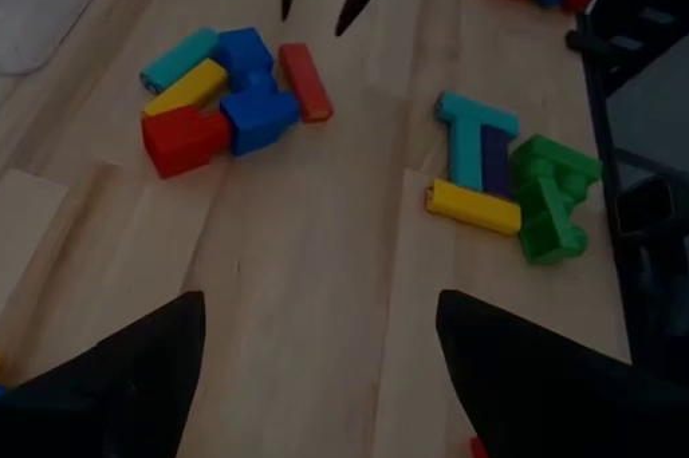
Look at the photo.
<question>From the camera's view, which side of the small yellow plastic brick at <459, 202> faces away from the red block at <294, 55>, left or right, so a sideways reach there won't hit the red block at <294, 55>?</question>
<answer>right</answer>
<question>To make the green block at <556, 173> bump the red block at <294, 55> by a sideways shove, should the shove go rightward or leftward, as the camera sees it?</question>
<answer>leftward</answer>
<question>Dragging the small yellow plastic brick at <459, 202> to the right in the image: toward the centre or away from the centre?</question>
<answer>away from the centre</answer>
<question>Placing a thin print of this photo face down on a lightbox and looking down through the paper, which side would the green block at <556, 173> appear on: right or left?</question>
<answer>left</answer>
